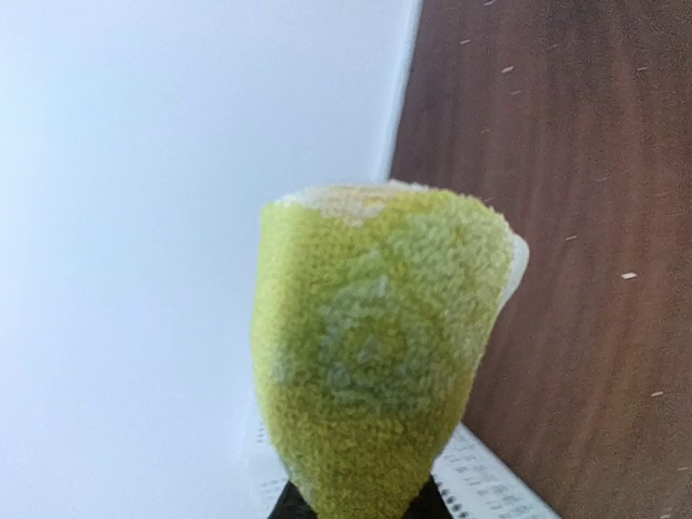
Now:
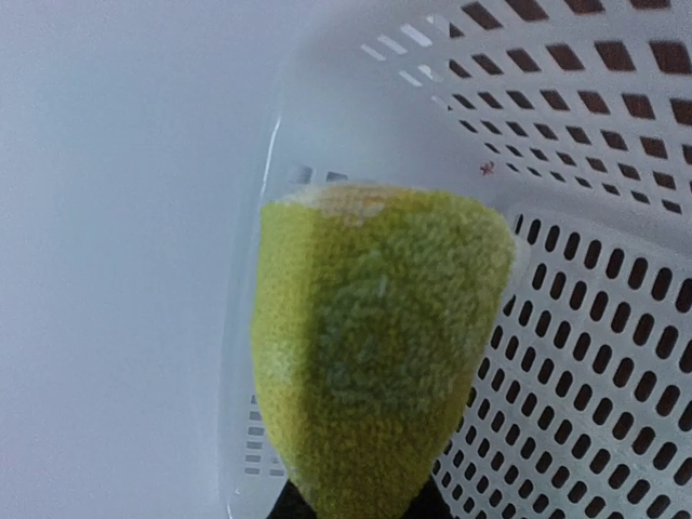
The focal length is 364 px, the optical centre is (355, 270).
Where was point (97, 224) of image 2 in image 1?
[194, 334]
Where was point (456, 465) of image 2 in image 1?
hidden
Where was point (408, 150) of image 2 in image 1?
hidden
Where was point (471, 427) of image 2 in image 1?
hidden
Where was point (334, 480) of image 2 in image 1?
moved
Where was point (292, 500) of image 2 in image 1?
on the gripper
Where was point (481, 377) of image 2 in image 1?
hidden
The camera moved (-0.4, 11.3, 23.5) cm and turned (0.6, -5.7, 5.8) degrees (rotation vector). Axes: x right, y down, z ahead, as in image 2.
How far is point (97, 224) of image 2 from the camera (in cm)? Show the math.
Match in image 1: (194, 334)
Lens distortion: too large to triangulate
Depth ≈ 14.9 cm
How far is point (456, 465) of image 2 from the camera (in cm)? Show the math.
Match in image 1: hidden, so can't triangulate
Depth ≈ 15.5 cm
